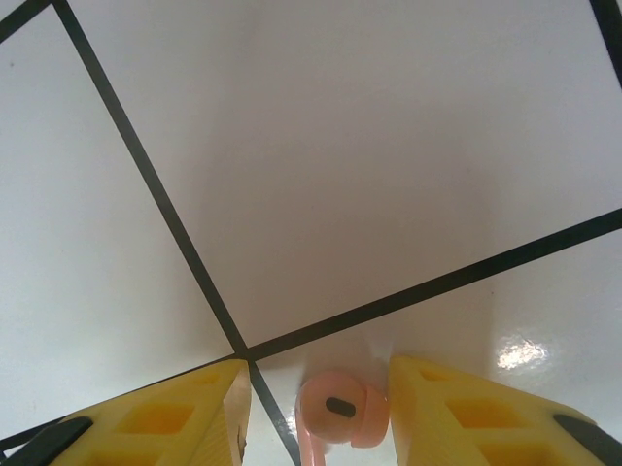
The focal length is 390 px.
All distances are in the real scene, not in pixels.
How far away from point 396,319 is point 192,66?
0.07m

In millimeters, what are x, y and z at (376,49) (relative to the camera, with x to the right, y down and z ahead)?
(14, -39, 79)

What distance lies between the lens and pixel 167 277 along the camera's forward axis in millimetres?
100

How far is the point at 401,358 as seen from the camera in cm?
8.7

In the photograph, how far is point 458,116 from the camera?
0.257 ft

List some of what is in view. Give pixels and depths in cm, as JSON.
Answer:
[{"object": "table", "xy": [389, 146], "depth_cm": 8.2}, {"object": "white tabletop", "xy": [321, 146], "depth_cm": 8.5}]

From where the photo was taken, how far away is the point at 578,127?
74 millimetres

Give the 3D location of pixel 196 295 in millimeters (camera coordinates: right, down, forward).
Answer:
(-30, 15, 100)

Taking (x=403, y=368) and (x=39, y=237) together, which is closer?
(x=403, y=368)

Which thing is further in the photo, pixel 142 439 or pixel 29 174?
pixel 29 174

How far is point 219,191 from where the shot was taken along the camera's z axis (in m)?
0.09

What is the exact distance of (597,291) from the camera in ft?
0.26

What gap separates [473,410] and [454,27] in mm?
74

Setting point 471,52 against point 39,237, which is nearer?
point 471,52

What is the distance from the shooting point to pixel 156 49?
0.289ft

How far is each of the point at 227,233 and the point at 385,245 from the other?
0.125ft

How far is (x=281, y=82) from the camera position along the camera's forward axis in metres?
0.08

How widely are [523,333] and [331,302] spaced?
4.3 centimetres
